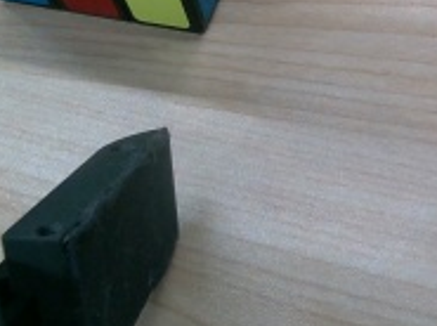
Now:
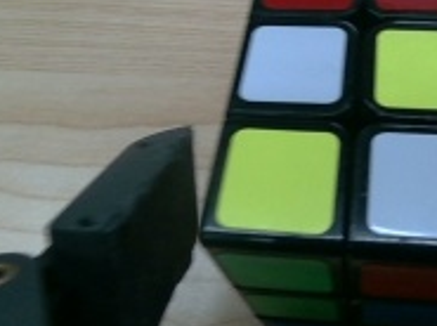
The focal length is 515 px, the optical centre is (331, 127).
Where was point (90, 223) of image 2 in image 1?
on the gripper
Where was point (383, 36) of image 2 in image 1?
out of view
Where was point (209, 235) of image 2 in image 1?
on the gripper
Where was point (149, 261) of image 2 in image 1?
on the gripper
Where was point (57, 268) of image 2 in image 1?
on the gripper
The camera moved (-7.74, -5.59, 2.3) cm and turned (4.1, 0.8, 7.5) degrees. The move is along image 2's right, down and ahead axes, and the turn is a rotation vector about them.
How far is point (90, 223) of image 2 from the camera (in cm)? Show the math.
In image 1: it moves with the camera, so can't triangulate
Estimated depth: about 6.2 cm
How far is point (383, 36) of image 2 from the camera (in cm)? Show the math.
In image 1: out of view, so can't triangulate
Estimated depth: about 6.9 cm
